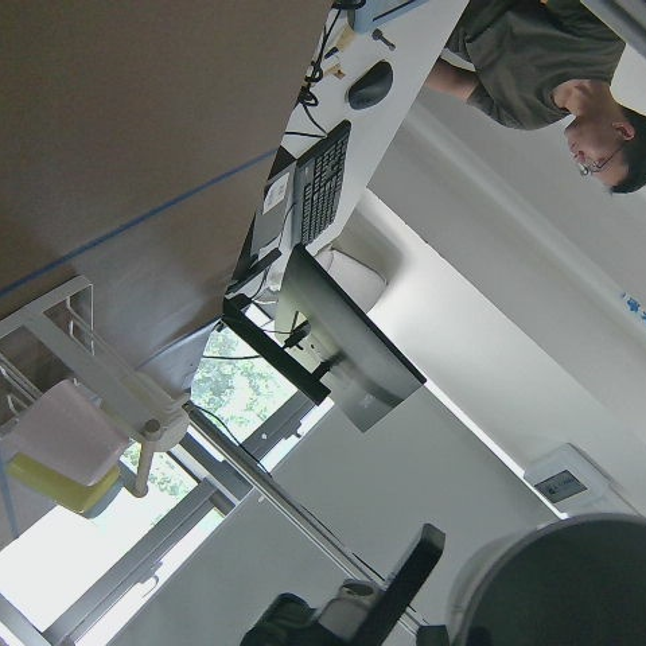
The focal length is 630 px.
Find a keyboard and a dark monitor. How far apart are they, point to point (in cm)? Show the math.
Keyboard: at (319, 171), depth ~ 124.0 cm
Dark monitor: at (334, 339), depth ~ 115.1 cm
Difference across the image ~ 33.4 cm
Depth difference = 124.0 - 115.1 = 8.9 cm
Distance = sqrt(difference across the image**2 + depth difference**2) = sqrt(33.4**2 + 8.9**2) = 34.6 cm
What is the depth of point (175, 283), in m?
0.842
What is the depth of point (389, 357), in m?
1.040
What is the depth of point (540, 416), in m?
2.606
